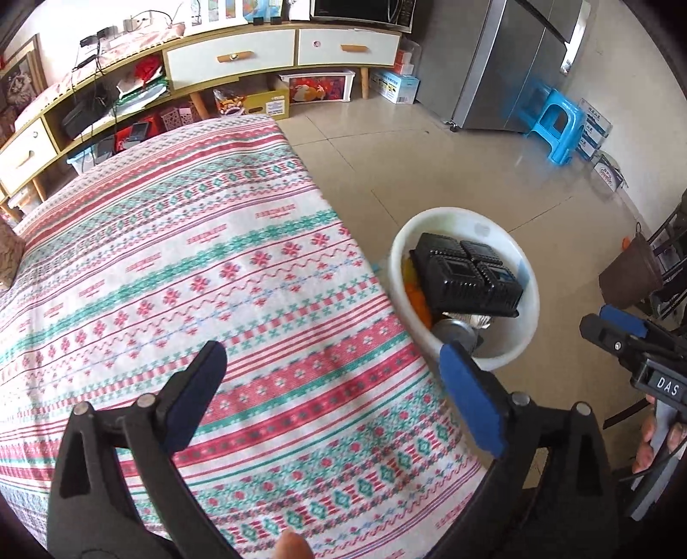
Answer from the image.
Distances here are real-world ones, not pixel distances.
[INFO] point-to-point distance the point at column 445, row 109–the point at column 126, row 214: 1316mm
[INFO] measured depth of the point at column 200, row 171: 267mm
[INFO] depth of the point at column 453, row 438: 156mm
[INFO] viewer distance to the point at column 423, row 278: 259mm
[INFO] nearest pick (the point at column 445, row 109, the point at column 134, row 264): the point at column 134, row 264
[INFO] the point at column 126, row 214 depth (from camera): 230mm
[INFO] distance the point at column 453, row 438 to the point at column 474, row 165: 1063mm
